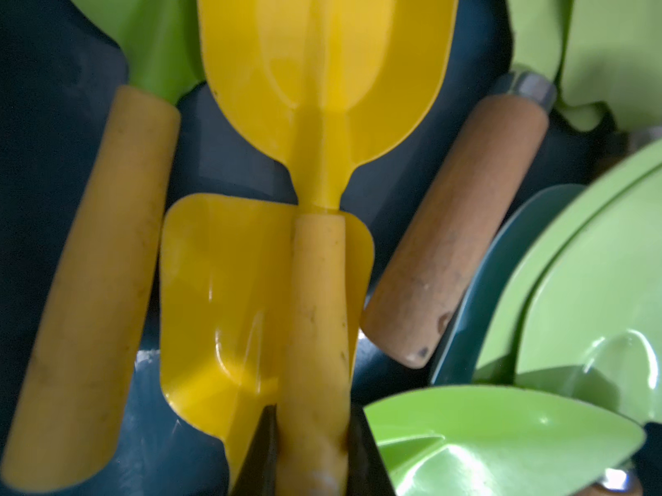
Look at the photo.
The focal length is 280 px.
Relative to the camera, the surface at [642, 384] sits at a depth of 11 cm.
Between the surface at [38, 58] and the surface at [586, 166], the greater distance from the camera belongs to the surface at [586, 166].
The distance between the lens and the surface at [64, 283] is 7 cm.
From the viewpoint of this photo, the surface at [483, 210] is 9 cm away.
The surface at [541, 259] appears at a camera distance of 9 cm.
